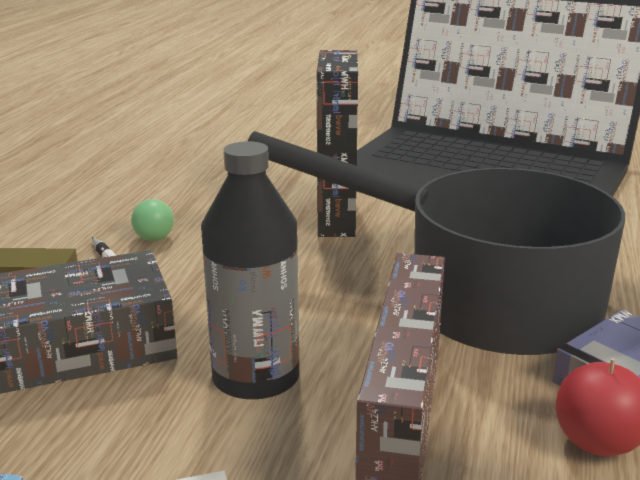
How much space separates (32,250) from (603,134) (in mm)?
686

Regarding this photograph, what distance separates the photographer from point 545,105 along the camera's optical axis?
3.429 feet

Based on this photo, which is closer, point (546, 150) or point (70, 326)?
point (70, 326)

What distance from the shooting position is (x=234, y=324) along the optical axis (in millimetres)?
571

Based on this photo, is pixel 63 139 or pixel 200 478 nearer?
pixel 200 478

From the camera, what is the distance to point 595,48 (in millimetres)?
1011

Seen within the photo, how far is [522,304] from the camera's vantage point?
62.7cm

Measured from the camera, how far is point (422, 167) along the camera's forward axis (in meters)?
0.996

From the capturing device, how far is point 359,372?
24.70 inches

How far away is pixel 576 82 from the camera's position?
1.025 metres

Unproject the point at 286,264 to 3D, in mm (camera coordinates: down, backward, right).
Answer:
(17, -564, -23)

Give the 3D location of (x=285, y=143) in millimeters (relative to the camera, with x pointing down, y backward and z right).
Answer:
(-88, -749, -32)

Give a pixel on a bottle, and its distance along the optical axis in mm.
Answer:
[251,280], 555 mm

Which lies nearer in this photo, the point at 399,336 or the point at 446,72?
the point at 399,336

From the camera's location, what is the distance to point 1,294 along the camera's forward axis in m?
0.629

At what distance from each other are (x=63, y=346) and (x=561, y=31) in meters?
0.733

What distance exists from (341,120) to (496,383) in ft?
1.006

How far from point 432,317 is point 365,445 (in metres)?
0.106
